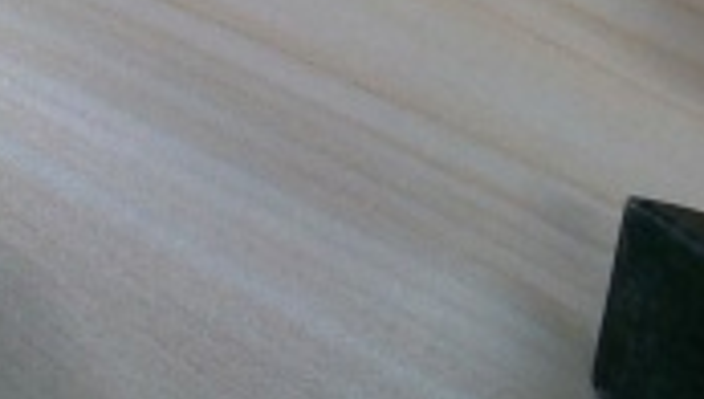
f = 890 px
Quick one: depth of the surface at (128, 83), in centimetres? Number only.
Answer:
11.8
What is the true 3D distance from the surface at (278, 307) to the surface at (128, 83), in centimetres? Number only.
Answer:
3.8
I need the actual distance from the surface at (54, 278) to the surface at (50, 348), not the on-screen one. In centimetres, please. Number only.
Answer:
0.9
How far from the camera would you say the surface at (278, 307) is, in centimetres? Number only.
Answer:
10.8
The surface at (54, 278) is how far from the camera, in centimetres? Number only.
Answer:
10.4
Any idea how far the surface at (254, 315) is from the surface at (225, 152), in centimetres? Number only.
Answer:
2.3
